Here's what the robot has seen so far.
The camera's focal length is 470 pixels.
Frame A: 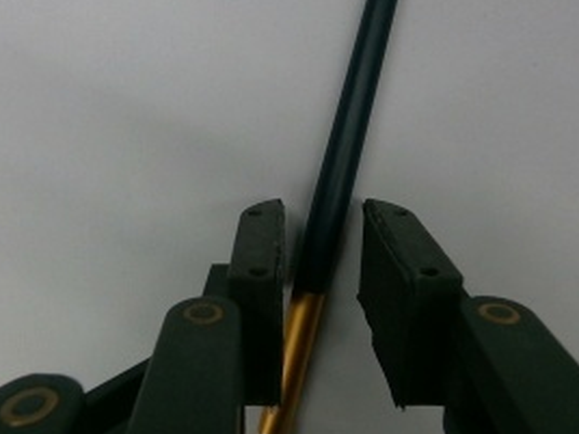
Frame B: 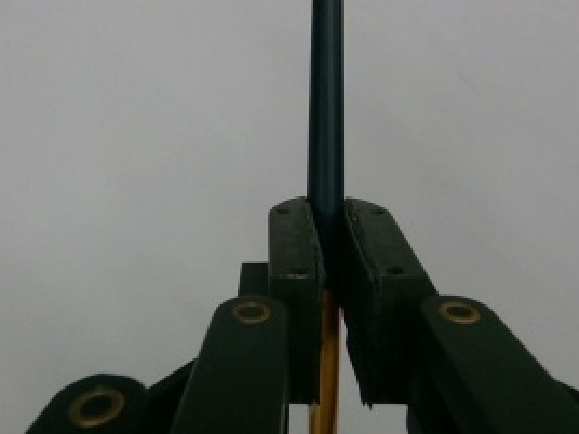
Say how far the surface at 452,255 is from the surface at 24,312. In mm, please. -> 188 millimeters.
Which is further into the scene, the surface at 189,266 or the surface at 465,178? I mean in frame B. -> The surface at 465,178.
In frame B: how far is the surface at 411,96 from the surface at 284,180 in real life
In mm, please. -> 85 millimeters.
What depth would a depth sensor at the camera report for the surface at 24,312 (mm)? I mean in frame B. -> 185 millimeters.
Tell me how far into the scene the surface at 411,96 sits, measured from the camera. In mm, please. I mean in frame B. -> 246 millimeters.
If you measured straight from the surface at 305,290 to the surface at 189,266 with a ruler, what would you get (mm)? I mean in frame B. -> 134 millimeters.
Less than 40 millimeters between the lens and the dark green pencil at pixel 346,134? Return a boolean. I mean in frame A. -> False
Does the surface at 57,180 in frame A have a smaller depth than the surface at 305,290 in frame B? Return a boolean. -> False
